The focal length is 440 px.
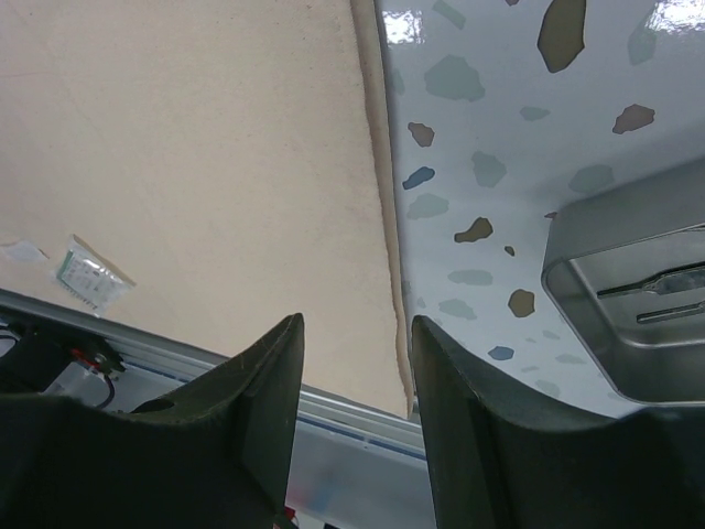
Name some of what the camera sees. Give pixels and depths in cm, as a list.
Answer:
- tray (595, 331): 18.0 cm

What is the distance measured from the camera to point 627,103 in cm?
12.6

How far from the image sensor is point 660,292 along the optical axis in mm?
167

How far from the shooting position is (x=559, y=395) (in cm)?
24.7

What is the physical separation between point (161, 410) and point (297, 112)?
0.422 ft

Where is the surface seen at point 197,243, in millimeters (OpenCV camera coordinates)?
(-100, -17, 264)

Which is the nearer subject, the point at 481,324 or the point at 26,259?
the point at 481,324

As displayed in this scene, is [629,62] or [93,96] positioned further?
[93,96]

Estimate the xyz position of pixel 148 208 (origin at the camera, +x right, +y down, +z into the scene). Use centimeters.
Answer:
(-12.7, -3.7, 25.7)

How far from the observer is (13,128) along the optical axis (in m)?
0.249

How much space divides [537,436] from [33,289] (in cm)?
54.7

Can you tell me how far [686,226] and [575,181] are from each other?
0.042 m

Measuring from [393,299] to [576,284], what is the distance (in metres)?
0.089

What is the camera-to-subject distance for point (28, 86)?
0.215 meters

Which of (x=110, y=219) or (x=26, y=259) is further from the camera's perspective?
(x=26, y=259)

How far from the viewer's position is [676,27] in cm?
10.9

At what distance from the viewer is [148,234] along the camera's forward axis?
10.99 inches

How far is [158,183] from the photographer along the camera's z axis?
0.769 ft
